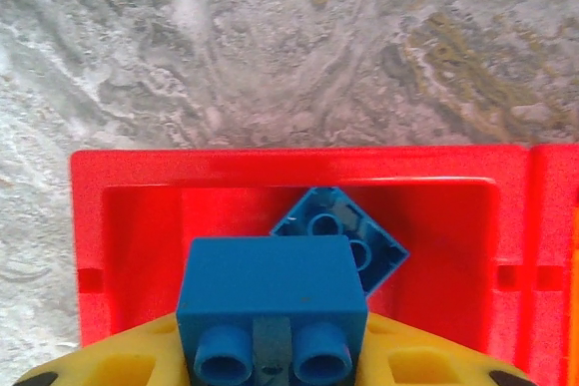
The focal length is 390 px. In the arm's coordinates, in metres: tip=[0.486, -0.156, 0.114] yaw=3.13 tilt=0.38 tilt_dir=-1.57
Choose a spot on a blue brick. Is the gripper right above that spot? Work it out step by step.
Blue brick: at (272, 290)
Spot straight below the gripper: (269, 333)
Gap right in the image ≈ 0.001 m
Gap up in the image ≈ 0.017 m
Image right, in the arm's axes = (cos(yaw), sin(yaw)) = (cos(3.13), sin(3.13)) = (-1.000, 0.012)
Image up, in the arm's axes = (-sin(yaw), cos(yaw)) = (-0.012, -1.000)
Move = gap right × image right + gap up × image up = 0.001 × (-1.000, 0.012) + 0.017 × (-0.012, -1.000) = (-0.001, -0.017) m
New position = tip + move = (0.486, -0.156) + (-0.001, -0.017) = (0.485, -0.173) m
Length of the move = √((-0.001)² + (-0.017)²) = 0.017 m
Lined up (within 0.02 m)? 0.017 < 0.02, so yes
